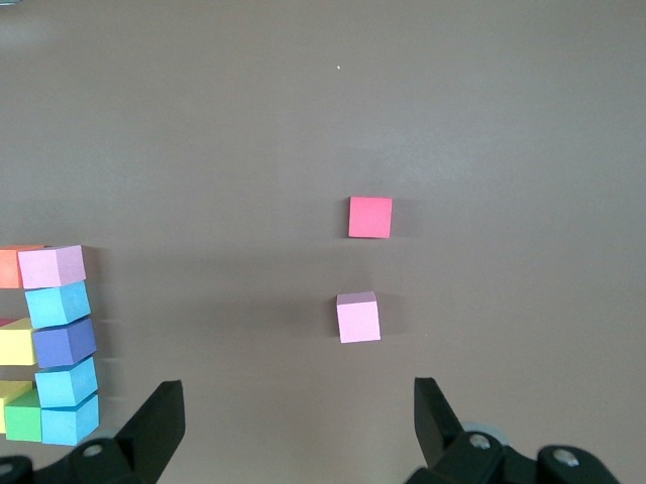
- lens-to-pixel x=313, y=59 distance (centimeters): 60.5
- pixel x=341, y=293 camera distance (centimeters): 64.6
- pixel x=29, y=340 z-depth (centimeters): 62.6
